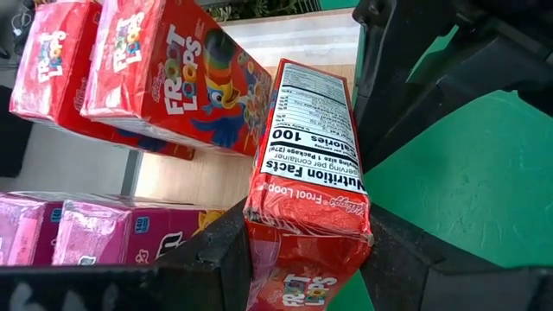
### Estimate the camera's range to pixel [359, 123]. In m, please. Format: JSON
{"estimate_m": 0.121}

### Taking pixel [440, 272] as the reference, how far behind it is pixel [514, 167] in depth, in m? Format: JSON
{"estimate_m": 0.235}

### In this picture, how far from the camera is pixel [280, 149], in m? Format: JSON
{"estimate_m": 0.093}

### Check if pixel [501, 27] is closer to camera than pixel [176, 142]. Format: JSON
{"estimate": true}

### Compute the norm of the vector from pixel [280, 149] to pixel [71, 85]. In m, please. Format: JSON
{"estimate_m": 0.132}

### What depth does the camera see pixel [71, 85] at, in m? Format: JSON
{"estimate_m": 0.150}

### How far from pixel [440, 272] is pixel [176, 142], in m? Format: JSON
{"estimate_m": 0.170}

